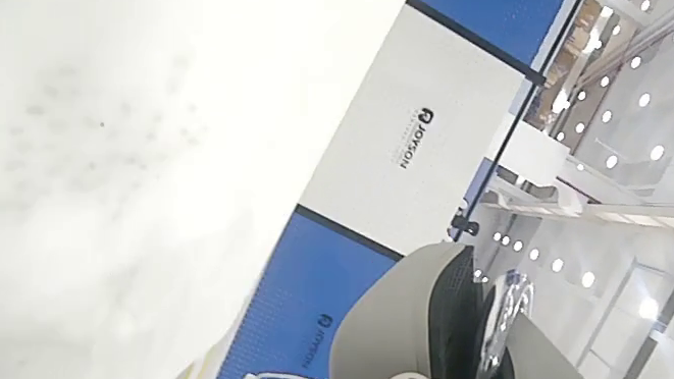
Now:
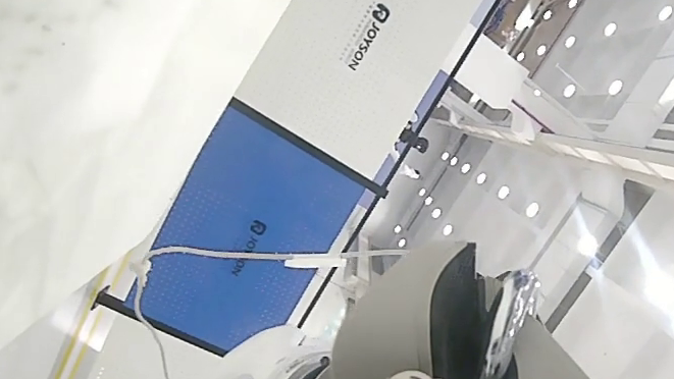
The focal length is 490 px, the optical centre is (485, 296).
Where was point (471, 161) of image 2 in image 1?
[523, 238]
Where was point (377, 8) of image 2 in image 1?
[422, 112]
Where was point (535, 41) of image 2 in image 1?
[573, 120]
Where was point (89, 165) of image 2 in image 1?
[177, 274]
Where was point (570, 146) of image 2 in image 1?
[619, 213]
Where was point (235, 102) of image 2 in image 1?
[299, 208]
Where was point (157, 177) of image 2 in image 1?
[234, 280]
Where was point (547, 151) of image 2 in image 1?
[596, 221]
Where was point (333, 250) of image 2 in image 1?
hidden
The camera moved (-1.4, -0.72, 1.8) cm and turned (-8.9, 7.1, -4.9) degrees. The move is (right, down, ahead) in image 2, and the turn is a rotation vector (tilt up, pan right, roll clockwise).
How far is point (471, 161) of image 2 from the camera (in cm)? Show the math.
In image 1: (523, 238)
Lens distortion: small
Without the rotation = (523, 238) rotated by (8.9, -7.1, 4.9) degrees = (471, 160)
Parallax in y = 160 - 161 = -1 px, too small to triangulate
Depth by eye ≈ 778.7 cm
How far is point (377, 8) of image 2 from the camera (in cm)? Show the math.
In image 1: (422, 112)
Lens distortion: small
Without the rotation = (422, 112) rotated by (8.9, -7.1, 4.9) degrees = (373, 5)
Parallax in x = 373 - 377 = -4 px, too small to triangulate
Depth by eye ≈ 257.0 cm
